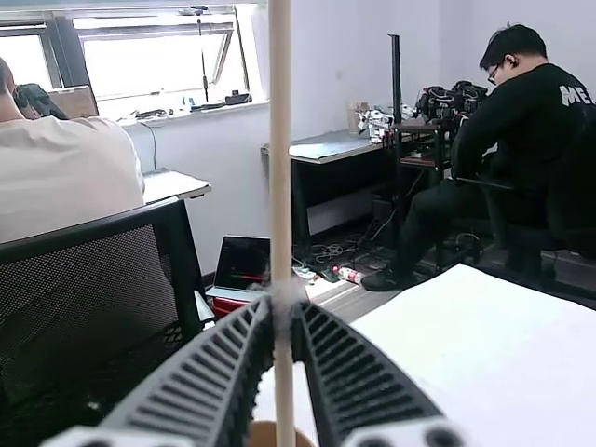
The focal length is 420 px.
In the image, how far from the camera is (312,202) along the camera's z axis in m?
2.404

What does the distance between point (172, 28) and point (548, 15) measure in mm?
1944

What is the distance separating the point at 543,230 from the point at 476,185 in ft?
0.940

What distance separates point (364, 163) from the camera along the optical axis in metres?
2.518

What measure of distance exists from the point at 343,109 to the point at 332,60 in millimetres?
290

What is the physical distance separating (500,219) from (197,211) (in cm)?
144.2

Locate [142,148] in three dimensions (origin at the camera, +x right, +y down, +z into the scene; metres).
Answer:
(-0.762, -0.368, 2.046)

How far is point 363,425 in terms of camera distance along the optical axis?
83mm

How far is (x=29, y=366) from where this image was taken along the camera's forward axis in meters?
0.667

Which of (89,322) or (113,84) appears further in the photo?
(113,84)

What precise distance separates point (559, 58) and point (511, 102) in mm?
1149

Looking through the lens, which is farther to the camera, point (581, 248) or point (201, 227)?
point (201, 227)

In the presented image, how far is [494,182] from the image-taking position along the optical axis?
1.563 metres

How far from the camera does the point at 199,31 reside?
2.121 meters

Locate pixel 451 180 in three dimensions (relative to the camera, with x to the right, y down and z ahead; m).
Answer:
(0.645, -0.187, 1.787)

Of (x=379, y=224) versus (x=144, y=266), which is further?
(x=379, y=224)

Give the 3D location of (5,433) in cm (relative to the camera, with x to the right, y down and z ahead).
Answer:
(-48.8, 34.7, 69.0)

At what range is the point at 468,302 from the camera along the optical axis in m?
0.664

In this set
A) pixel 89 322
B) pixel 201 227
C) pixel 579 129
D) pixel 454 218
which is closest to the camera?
pixel 89 322

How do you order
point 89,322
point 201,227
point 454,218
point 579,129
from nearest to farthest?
point 89,322 < point 579,129 < point 454,218 < point 201,227

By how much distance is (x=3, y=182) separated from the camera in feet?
2.248

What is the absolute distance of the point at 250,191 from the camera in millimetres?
2366

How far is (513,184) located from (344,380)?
1633 mm
